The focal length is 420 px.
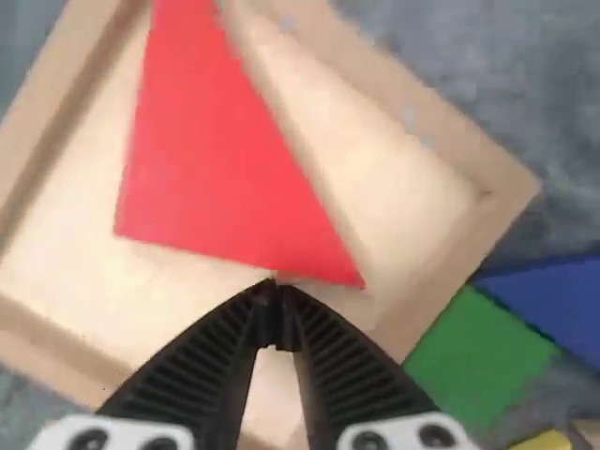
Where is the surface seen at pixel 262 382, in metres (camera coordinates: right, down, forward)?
(-0.010, 0.049, 0.128)

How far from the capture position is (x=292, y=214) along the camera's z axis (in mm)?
118

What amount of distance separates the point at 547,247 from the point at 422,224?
38mm

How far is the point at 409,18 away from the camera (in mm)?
110

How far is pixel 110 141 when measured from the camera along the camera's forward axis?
0.117 meters

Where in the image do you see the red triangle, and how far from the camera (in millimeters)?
(220, 179), 116 millimeters

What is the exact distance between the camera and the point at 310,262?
0.395 ft

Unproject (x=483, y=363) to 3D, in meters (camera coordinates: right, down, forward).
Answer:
(0.054, 0.041, 0.124)

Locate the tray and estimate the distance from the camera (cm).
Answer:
(450, 234), 12.1 cm

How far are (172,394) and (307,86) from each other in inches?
3.22

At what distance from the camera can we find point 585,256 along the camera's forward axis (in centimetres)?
12.1

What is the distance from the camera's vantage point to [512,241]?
124 mm

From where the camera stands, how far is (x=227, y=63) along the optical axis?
0.111 m

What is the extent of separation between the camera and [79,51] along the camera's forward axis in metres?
0.104

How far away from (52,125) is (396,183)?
0.301ft

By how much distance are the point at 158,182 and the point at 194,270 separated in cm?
2.8
